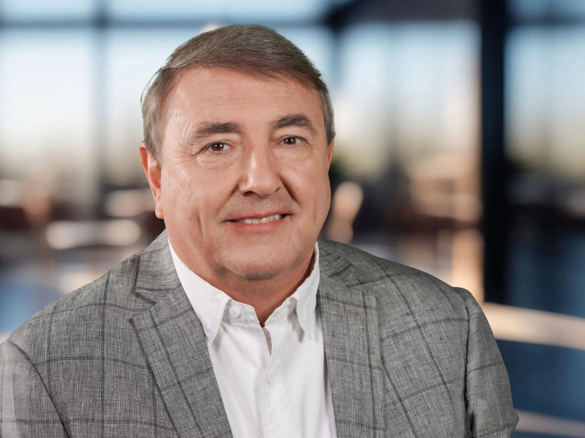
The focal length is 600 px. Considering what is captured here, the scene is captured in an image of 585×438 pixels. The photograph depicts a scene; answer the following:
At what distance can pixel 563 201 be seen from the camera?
21.4 ft

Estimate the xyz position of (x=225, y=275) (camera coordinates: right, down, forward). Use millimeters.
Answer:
(-135, 115, 1216)

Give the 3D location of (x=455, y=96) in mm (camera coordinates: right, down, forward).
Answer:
(1744, -1317, 6493)

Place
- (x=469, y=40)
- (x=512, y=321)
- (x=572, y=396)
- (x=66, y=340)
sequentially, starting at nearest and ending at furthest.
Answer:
(x=66, y=340), (x=572, y=396), (x=512, y=321), (x=469, y=40)

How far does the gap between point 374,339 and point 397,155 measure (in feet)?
18.1

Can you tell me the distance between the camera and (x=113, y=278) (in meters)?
1.29

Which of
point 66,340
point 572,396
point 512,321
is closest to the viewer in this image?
point 66,340

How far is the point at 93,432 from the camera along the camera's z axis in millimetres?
1086

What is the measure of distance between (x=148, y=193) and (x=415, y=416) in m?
5.57

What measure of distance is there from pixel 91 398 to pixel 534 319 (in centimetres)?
506

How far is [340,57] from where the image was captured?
668cm

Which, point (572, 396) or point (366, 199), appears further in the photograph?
point (366, 199)

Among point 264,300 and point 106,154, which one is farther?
point 106,154

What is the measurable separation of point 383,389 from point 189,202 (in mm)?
563

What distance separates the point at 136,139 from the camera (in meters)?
6.77

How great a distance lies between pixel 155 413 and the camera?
112 cm

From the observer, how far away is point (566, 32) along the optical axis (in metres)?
6.45

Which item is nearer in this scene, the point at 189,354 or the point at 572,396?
the point at 189,354

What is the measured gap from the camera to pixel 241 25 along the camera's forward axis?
4.14 ft

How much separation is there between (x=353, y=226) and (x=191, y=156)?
5524 millimetres

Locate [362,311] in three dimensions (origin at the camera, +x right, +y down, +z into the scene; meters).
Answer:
(0.16, 0.21, 1.37)

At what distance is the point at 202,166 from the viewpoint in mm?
1183

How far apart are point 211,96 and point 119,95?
226 inches
